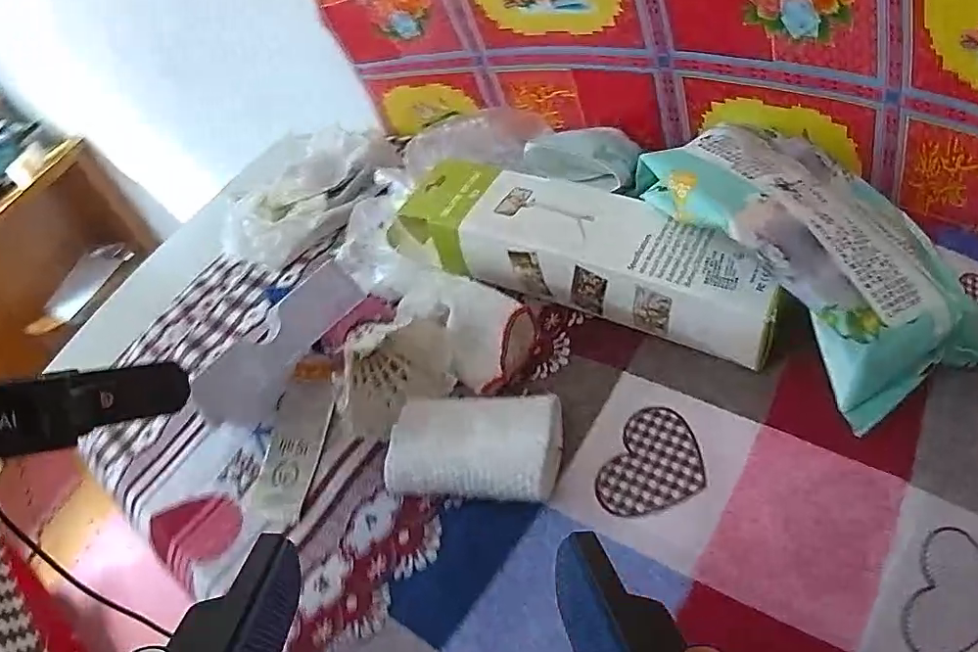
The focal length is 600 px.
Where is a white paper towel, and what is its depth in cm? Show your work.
Pixel: (470, 446)
Edges: (388, 448), (560, 448)
Apparent span = 560 - 388 = 172 px
Actual span ~ 8.2 cm
Depth = focal length * actual span / apparent span = 600 * 8.2 / 172 = 28.6 cm
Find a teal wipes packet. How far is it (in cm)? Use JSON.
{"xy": [889, 310], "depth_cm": 17.3}
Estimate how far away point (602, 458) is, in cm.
26.3
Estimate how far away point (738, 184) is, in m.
0.221
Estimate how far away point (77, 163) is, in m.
1.170
